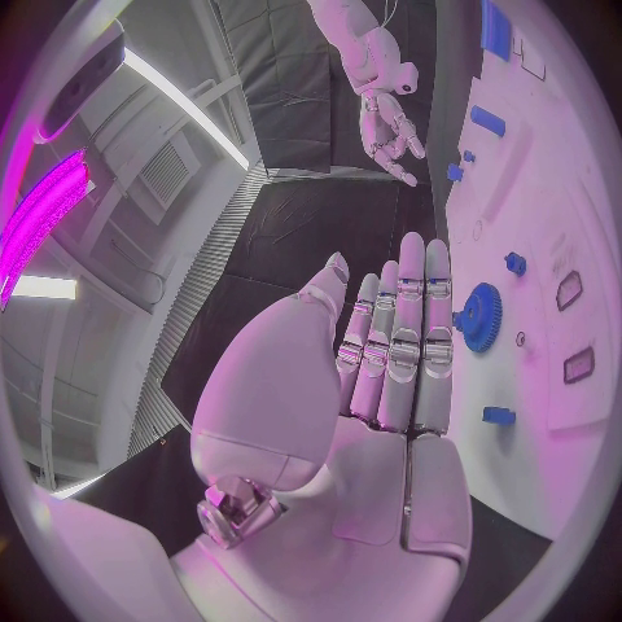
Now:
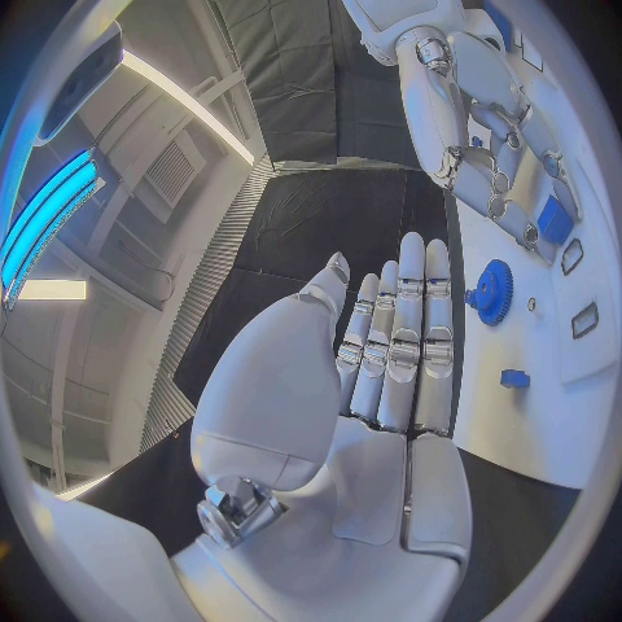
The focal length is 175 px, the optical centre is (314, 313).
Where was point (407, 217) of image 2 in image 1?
[399, 229]
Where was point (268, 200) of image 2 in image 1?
[261, 206]
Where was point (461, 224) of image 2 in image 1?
[451, 242]
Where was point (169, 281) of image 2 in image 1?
[159, 284]
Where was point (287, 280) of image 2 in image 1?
[277, 288]
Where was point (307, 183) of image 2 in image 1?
[300, 191]
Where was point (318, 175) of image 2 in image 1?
[311, 184]
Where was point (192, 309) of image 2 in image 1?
[181, 313]
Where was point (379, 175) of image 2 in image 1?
[371, 186]
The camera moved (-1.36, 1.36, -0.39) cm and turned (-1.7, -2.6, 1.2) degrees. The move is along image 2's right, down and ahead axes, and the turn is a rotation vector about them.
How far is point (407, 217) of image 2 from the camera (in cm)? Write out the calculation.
Same point in image 1: (399, 229)
Lens distortion: too large to triangulate
Depth ≈ 83.4 cm
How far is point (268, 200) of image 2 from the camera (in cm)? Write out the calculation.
Same point in image 1: (261, 206)
Lens distortion: too large to triangulate
Depth ≈ 123.1 cm
